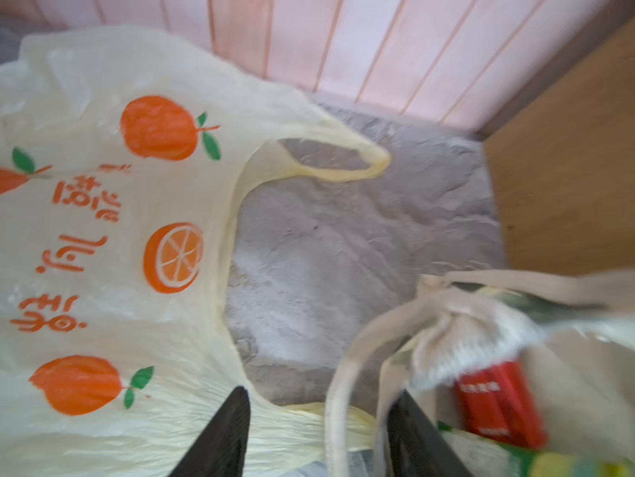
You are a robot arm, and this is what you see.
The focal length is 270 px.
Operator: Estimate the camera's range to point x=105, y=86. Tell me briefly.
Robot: It's roughly 20.6 cm from the lens.
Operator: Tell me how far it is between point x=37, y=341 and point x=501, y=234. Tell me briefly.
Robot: 47.6 cm or so.
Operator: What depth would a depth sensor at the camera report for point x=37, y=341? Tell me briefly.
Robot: 15.4 cm from the camera.
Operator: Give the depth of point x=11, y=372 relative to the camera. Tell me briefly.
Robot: Roughly 14.7 cm from the viewpoint.
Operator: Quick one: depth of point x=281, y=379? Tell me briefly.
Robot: Somewhere near 24.3 cm.
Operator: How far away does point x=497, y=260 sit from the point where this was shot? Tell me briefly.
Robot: Point x=497, y=260 sits about 35.7 cm away.
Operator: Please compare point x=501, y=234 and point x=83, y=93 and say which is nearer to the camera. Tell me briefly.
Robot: Point x=83, y=93, by the look of it.
